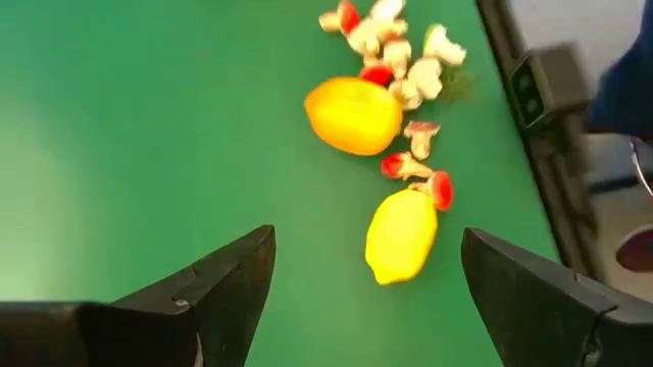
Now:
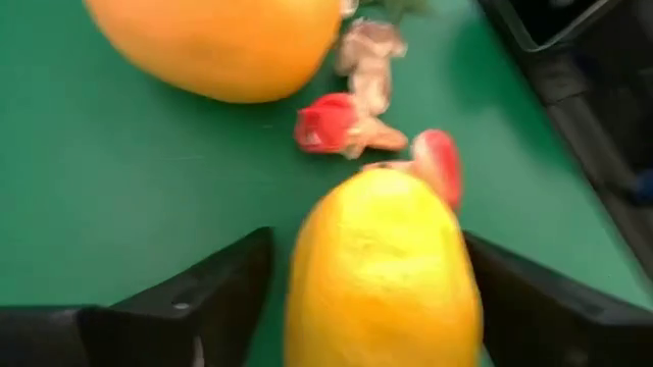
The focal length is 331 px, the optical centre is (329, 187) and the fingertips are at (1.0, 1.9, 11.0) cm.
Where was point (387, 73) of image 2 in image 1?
[426, 142]
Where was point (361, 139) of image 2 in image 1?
[406, 174]
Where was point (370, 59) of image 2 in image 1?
[417, 136]
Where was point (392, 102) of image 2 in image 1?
[434, 151]
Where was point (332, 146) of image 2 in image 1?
[393, 176]
